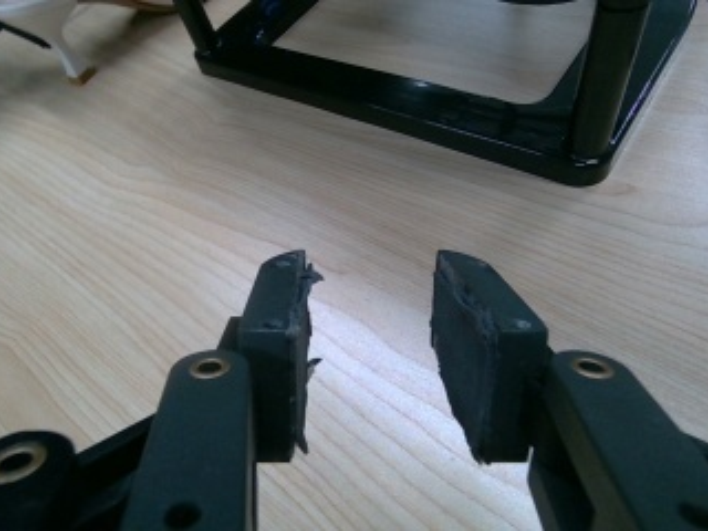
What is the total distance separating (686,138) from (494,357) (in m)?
0.20

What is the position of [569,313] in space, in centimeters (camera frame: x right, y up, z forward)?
(8.1, -1.8, 18.4)

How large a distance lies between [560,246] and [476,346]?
13.8 cm

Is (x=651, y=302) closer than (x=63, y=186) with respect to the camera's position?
Yes

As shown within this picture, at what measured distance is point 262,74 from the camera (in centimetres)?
29.4

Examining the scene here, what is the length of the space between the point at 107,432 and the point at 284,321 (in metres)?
0.16

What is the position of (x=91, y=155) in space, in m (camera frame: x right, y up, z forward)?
(-0.171, 0.071, 0.304)

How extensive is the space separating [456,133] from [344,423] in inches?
5.70

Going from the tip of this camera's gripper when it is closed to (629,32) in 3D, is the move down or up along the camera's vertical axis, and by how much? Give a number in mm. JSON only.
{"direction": "up", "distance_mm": 83}

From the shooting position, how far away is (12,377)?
8.66 inches

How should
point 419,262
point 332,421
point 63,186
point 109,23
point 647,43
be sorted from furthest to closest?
point 109,23 → point 63,186 → point 647,43 → point 419,262 → point 332,421

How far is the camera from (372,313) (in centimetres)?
20.1

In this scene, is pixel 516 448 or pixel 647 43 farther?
pixel 647 43

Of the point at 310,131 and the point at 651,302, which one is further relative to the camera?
the point at 310,131

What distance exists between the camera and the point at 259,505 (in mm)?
168

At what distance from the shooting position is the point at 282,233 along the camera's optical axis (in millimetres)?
235

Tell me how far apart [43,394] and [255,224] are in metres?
0.12

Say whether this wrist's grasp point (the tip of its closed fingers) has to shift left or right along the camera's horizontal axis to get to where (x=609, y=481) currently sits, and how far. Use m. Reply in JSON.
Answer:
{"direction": "right", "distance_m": 0.023}

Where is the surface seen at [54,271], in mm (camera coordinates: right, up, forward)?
(-163, -3, 253)

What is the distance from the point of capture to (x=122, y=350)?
21.6 cm

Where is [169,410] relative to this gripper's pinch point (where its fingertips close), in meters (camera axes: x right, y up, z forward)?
(-0.027, -0.012, -0.053)

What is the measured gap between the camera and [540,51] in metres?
0.27

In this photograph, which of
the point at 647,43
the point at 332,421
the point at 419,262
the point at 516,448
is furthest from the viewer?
the point at 647,43

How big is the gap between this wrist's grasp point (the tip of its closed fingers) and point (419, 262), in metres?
0.10

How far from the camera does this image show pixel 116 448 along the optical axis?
6.3cm

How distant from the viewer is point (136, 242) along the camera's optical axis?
0.828 feet

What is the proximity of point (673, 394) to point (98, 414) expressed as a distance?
0.22 metres
